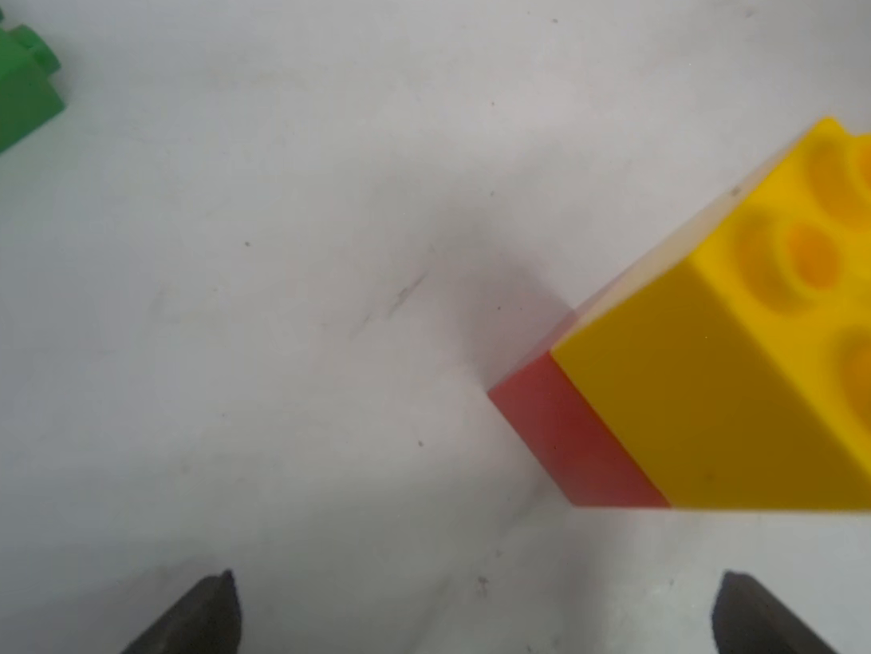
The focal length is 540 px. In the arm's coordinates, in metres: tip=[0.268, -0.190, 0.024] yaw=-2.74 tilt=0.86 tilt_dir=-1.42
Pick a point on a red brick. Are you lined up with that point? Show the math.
Red brick: at (593, 445)
Where the gripper would land if it went straight down: (459, 597)
Gap right in the image: about 0.015 m
Gap up in the image: about 0.025 m
Image right, in the arm's axes = (cos(yaw), sin(yaw)) = (cos(-2.74), sin(-2.74)) = (-0.920, -0.391)
Image up, in the arm's axes = (-sin(yaw), cos(yaw)) = (0.391, -0.920)
Move = gap right * image right + gap up * image up = 0.015 * (-0.920, -0.391) + 0.025 * (0.391, -0.920) = (-0.004, -0.029) m
Target = tip + move = (0.268, -0.190) + (-0.004, -0.029) = (0.264, -0.219) m
Length of the move = sqrt((-0.004)^2 + (-0.029)^2) = 0.029 m
Lined up (within 0.02 m)? 0.029 >= 0.02, so no
